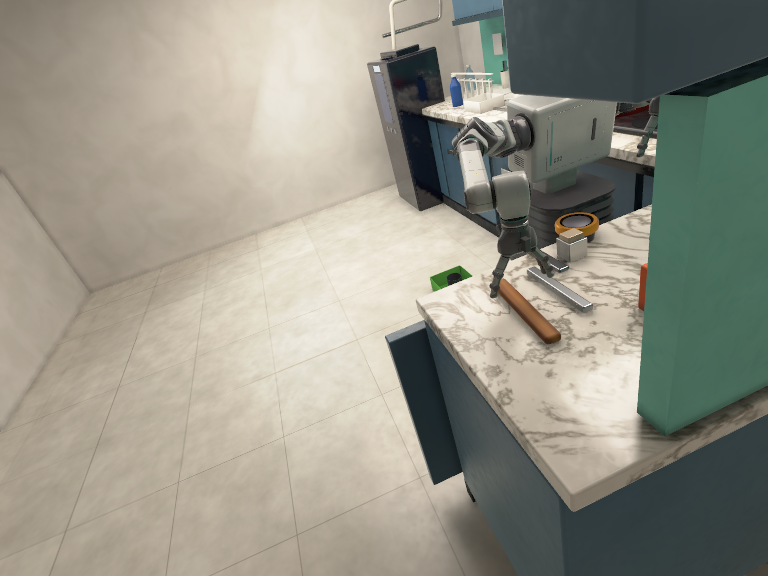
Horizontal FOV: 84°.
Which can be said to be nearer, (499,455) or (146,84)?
(499,455)

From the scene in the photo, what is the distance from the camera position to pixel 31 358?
11.343ft

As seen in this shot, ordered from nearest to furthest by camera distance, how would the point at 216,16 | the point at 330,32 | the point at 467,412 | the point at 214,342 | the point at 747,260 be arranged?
the point at 747,260 → the point at 467,412 → the point at 214,342 → the point at 216,16 → the point at 330,32

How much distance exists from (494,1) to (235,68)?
2.535m

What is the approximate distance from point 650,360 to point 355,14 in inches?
184.71

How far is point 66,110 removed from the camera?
12.993 feet

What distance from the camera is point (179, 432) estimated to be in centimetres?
244.4

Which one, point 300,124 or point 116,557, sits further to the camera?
point 300,124

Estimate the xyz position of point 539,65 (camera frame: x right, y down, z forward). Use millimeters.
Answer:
(192, -275, 529)

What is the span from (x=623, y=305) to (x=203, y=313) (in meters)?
3.341

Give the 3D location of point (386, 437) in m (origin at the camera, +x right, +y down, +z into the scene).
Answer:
(0.012, 0.715, 2.045)

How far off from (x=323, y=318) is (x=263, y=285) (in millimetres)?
976

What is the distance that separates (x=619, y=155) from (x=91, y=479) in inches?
122.18

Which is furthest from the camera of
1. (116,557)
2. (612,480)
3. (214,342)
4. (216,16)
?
(216,16)

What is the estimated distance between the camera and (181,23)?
155.01 inches

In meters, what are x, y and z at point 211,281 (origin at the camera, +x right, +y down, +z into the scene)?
(-1.672, -0.063, 4.146)

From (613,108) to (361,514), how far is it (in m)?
1.827

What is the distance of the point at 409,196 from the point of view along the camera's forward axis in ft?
14.472

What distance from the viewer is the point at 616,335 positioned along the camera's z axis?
951 mm

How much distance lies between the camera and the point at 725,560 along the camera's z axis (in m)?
1.118

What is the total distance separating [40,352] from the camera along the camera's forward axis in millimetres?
3587

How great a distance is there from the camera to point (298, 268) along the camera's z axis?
12.772 ft

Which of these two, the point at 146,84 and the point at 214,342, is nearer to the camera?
the point at 214,342
